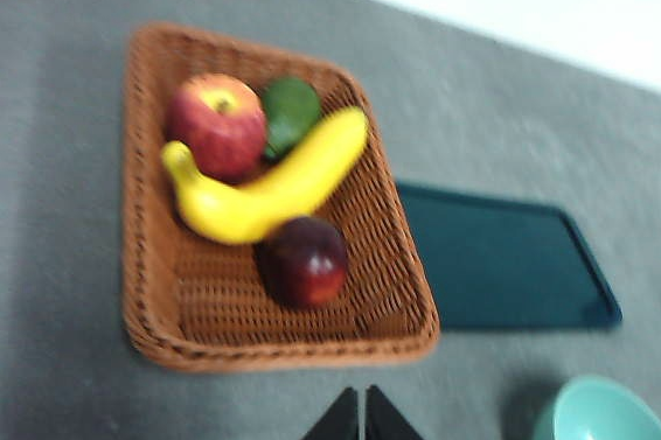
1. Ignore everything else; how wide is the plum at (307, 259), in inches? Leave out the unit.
2.5
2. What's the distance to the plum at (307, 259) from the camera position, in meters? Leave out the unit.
0.340
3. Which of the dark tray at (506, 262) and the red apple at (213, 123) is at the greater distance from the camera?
dark tray
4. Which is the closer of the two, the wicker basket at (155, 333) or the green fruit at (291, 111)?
wicker basket
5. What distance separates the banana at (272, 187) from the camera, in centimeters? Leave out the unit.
37.9
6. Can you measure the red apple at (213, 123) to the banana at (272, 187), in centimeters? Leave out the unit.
5.8
